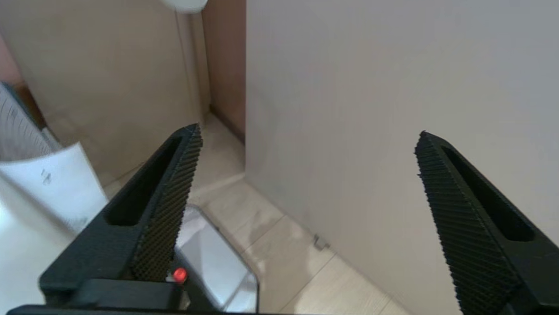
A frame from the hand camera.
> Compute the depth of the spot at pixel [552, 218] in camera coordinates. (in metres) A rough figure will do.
0.41
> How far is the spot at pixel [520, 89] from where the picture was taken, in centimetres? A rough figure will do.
34
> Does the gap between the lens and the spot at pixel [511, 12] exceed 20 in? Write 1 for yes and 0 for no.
0
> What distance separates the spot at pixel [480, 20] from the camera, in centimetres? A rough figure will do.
33
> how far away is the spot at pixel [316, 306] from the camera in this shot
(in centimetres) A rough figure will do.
82
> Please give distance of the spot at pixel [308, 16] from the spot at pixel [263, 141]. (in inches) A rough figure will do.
16
